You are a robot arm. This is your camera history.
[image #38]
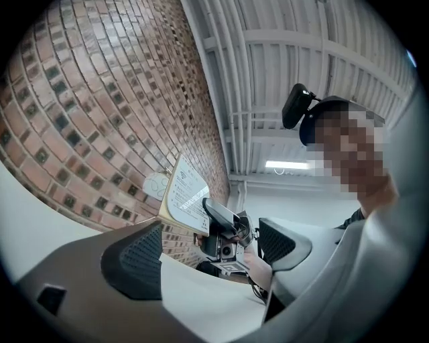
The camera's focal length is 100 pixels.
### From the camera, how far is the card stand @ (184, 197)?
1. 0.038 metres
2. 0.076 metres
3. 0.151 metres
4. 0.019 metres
3. 0.151 metres

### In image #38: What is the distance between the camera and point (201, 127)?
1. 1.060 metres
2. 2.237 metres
1. 1.060 metres

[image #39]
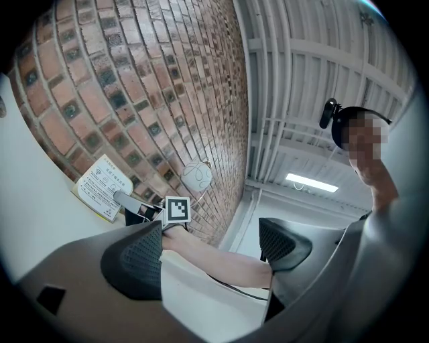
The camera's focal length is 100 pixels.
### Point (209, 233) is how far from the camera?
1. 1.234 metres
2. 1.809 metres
1. 1.234 metres

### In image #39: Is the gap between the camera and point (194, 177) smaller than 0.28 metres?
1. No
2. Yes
1. No

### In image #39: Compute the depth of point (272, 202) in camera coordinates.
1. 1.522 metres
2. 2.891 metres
2. 2.891 metres

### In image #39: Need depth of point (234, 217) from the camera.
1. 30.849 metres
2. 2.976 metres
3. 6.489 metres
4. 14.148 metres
2. 2.976 metres

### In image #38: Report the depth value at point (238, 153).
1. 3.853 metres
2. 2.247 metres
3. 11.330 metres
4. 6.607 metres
2. 2.247 metres

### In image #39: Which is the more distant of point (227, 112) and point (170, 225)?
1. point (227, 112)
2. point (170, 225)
1. point (227, 112)

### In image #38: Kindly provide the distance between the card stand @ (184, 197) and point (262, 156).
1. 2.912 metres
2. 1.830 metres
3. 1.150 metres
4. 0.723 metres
1. 2.912 metres

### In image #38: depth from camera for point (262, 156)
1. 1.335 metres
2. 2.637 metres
2. 2.637 metres

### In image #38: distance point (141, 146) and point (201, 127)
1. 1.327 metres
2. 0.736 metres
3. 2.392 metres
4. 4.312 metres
2. 0.736 metres

